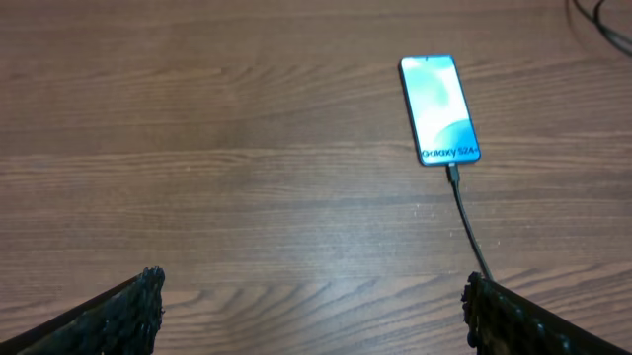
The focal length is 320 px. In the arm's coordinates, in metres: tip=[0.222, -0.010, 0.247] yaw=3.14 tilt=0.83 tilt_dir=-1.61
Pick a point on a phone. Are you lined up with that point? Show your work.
Phone: pixel (444, 132)
Where the gripper would land if it went straight down: (304, 298)
Offset right in the picture ~ 0.170 m
Offset up in the picture ~ 0.195 m
Picture right, in the arm's axes = (cos(yaw), sin(yaw)) = (cos(3.14), sin(3.14)) = (-1.000, 0.002)
Picture up, in the arm's axes = (-sin(yaw), cos(yaw)) = (-0.002, -1.000)
Move = offset right * picture right + offset up * picture up = 0.170 * (-1.000, 0.002) + 0.195 * (-0.002, -1.000) = (-0.170, -0.195) m
New position = tip + move = (0.222, -0.010) + (-0.170, -0.195) = (0.052, -0.205) m
Distance to move = sqrt((-0.170)**2 + (-0.195)**2) = 0.259 m
Lined up (within 0.02 m)? 0.259 >= 0.02, so no
